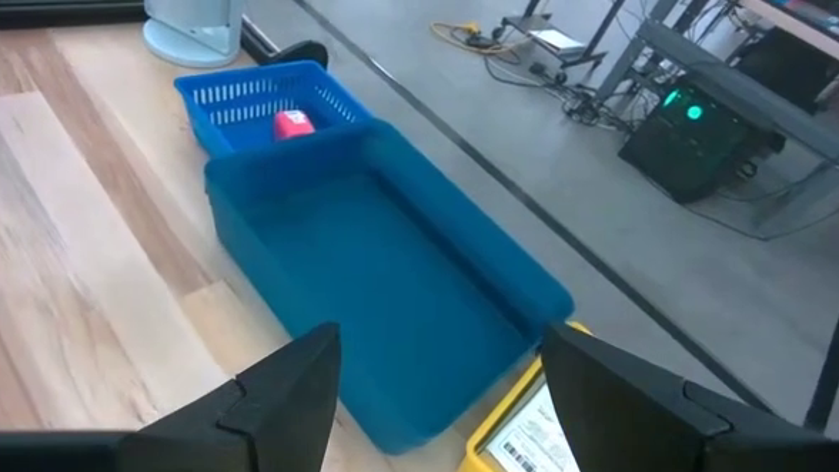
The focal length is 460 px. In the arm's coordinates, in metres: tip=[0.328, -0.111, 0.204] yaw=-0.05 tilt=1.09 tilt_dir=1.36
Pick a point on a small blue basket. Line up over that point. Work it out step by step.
Small blue basket: at (234, 99)
Going straight down, the gripper lands: below the picture
Offset right in the picture ≈ -0.122 m
Offset up in the picture ≈ 0.354 m
Picture right, in the arm's axes = (cos(yaw), sin(yaw)) = (cos(-0.05), sin(-0.05)) = (0.999, -0.050)
Picture up, in the arm's axes = (-sin(yaw), cos(yaw)) = (0.050, 0.999)
Move = offset right × picture right + offset up × picture up = -0.122 × (0.999, -0.050) + 0.354 × (0.050, 0.999) = (-0.104, 0.360) m
Target = tip + move = (0.328, -0.111) + (-0.104, 0.360) = (0.224, 0.249) m
Distance to move = √((-0.104)² + 0.360²) = 0.375 m
Lined up to begin with (within 0.02 m)? 0.375 ≥ 0.02, so no
